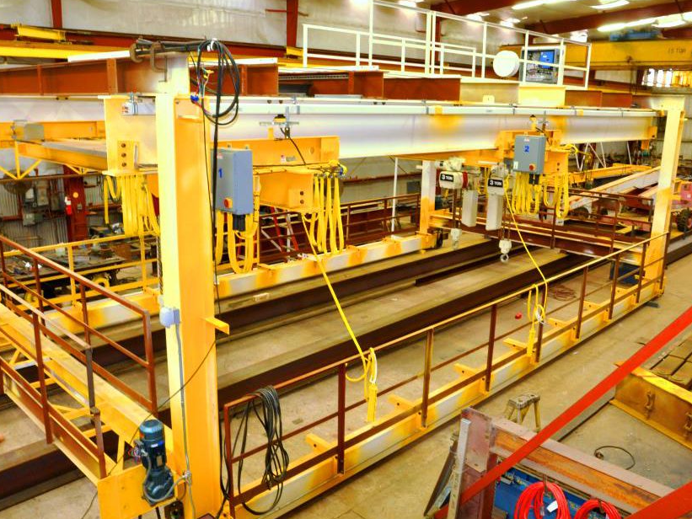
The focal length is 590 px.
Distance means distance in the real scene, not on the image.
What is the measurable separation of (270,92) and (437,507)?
391 cm

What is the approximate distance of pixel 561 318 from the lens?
10.9m

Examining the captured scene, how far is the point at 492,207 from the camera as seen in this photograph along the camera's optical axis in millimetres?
10010

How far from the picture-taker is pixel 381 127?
6.26m

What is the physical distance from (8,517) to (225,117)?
4253mm

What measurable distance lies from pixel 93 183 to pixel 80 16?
397 cm

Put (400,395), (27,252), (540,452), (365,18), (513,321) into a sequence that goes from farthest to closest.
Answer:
(365,18), (513,321), (400,395), (27,252), (540,452)

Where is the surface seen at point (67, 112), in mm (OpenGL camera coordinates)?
(-3055, 1615, -6550)

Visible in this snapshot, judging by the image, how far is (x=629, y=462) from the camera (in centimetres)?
625

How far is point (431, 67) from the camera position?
10.2 meters

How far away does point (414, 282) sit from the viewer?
11827 millimetres

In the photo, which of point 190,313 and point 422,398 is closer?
point 190,313

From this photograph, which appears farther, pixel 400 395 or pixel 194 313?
pixel 400 395

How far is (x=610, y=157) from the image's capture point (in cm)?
3091

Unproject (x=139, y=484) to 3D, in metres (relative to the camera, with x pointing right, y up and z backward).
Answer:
(-1.56, -1.70, -4.46)

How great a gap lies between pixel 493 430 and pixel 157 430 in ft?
7.85

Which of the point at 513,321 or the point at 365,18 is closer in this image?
the point at 513,321

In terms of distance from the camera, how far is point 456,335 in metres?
10.1

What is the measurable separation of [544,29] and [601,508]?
88.7 ft

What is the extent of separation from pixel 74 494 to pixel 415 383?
4.43 m

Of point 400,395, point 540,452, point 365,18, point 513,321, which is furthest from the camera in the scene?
point 365,18

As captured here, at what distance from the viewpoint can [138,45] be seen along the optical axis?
4.02 meters

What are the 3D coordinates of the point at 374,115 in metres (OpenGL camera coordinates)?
(0.30, 1.49, -6.11)
